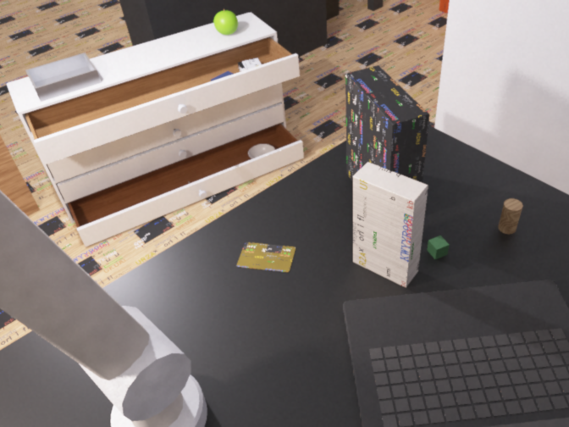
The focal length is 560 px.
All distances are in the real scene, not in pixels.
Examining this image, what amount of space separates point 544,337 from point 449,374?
14.4 cm

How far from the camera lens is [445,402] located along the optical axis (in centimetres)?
67.6

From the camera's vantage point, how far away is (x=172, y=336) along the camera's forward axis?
0.80 meters

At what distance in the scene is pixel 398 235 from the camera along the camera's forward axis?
0.77 meters

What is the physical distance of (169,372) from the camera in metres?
0.59

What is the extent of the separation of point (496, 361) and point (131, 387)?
1.485 feet

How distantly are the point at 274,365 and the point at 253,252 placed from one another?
214mm

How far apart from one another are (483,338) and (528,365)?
0.06 metres

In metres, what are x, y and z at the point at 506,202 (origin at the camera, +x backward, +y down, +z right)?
(-0.866, -0.018, 0.353)

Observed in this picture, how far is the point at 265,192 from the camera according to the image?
3.322 ft

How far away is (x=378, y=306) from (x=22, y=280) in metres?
0.50

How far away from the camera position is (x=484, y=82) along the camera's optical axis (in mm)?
1160

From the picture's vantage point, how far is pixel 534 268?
0.83 m

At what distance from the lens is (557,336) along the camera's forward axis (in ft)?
2.38

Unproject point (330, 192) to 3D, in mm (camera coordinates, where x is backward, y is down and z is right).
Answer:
(-997, -37, 83)

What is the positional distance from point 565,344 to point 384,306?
0.795 ft

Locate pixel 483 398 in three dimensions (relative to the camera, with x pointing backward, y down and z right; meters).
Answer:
(-0.674, 0.229, 0.246)

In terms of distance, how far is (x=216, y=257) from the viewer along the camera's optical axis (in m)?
0.91
